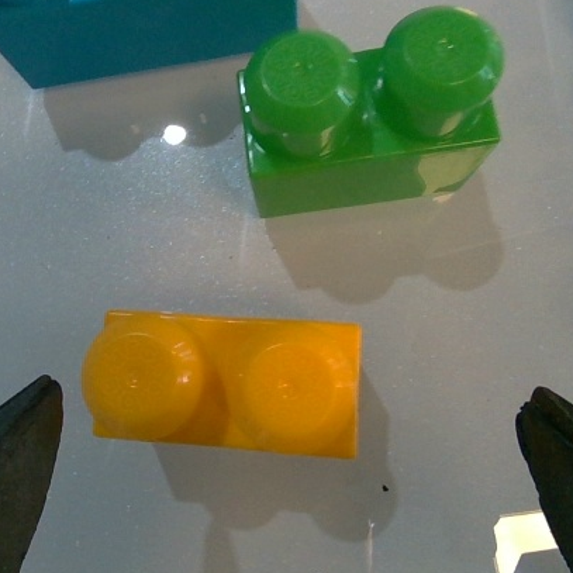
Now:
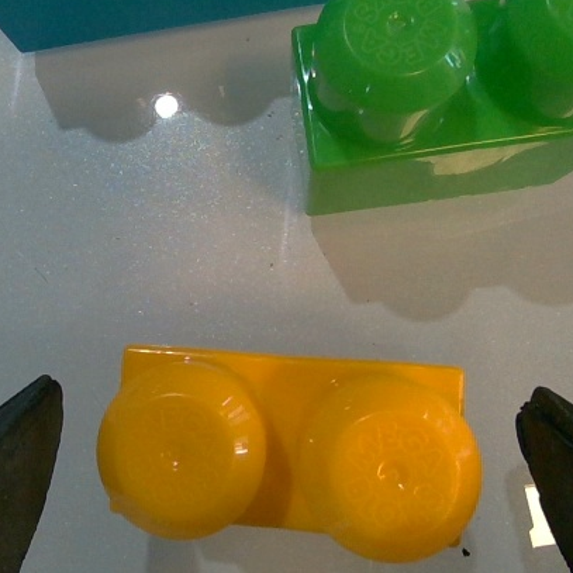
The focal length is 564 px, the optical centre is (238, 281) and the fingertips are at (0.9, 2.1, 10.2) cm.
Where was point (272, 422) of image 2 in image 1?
[216, 366]
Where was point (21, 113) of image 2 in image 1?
[32, 137]
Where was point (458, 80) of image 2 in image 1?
[346, 110]
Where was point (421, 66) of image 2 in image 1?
[316, 100]
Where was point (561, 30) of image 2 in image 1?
[415, 74]
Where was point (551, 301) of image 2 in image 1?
[460, 287]
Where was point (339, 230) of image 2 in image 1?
[288, 231]
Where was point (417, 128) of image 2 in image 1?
[327, 145]
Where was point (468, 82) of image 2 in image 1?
[366, 110]
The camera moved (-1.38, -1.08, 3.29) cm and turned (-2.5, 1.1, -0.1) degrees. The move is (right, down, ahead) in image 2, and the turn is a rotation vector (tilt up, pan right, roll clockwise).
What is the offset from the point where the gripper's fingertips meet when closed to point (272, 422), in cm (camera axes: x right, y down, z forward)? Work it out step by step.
Match in image 1: (216, 366)
Lens distortion: small
Corrected for the turn = (216, 366) rotated by (2.5, -1.1, 0.1) degrees = (205, 341)
Disparity in y = 341 - 422 = -81 px
Pixels from centre = 341 - 281 = 60 px
Depth = (focal length × move down - pixels from centre × move ahead) / disparity = (564 × (-1.08) - 60 × 3.29) / (-81) = (-609.12 - 197.4) / (-81) = -806.52 / (-81) = 10.0 cm
Right of the camera = (x - centre x) × depth / focal length = (272 - 238) × 10.0 / 564 = 0.6 cm
Down from the camera = (y - centre y) × depth / focal length = (422 - 281) × 10.0 / 564 = 2.5 cm
From the fingertips = (right, down, depth) - fingertips = (0.6, 2.5, 10.0) - (0.9, 2.1, 10.2) = (-0.3, 0.4, -0.2) cm
Between the fingers? yes
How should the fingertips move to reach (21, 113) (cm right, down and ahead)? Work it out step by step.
Match in image 1: (32, 137)
Lens distortion: small
Corrected for the turn = (32, 137) rotated by (2.5, -1.1, 0.1) degrees = (17, 109)
Disparity in x = 17 - 21 = -4 px, too small to triangulate
Estimated depth ≈ 16.3 cm
Right of the camera = (x - centre x) × depth / focal length = (21 - 238) × 16.3 / 564 = -6.3 cm
Down from the camera = (y - centre y) × depth / focal length = (113 - 281) × 16.3 / 564 = -4.9 cm
From the fingertips = (right, down, depth) - fingertips = (-6.3, -4.9, 16.3) - (0.9, 2.1, 10.2) = (-7.2, -7.0, 6.1) cm
Between the fingers? no
